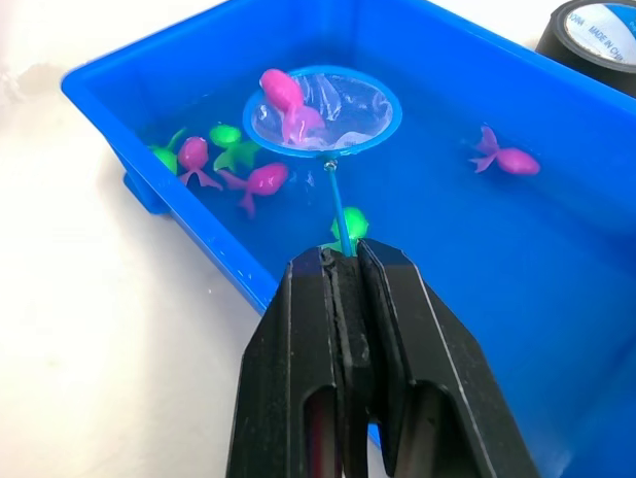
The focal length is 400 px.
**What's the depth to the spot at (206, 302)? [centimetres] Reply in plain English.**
Along the camera's viewing axis, the spot at (206, 302) is 22.8 centimetres out.

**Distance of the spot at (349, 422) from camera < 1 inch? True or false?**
False

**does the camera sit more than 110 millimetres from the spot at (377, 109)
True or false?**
True

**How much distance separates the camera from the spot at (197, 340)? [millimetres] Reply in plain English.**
Seen from the camera, the spot at (197, 340) lies at a depth of 218 millimetres.

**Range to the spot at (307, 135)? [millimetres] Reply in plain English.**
The camera sees the spot at (307, 135) at a depth of 189 millimetres.

